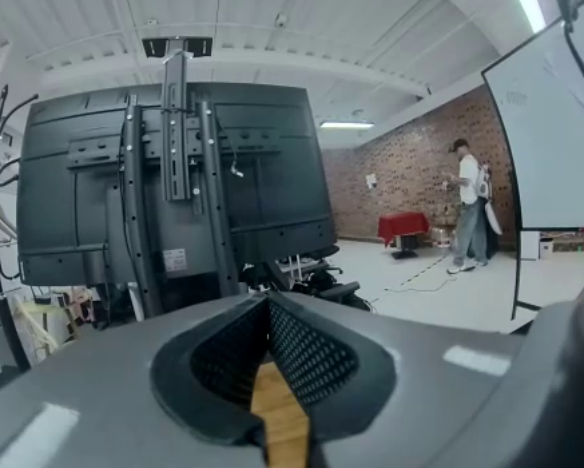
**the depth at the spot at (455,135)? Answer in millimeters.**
2593 millimeters

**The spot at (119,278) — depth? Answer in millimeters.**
457 millimeters

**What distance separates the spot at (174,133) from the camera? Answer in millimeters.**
463 millimeters

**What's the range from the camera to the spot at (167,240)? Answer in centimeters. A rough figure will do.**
52 centimeters

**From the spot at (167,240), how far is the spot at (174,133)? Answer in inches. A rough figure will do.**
12 inches

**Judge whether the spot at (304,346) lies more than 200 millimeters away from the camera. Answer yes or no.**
no

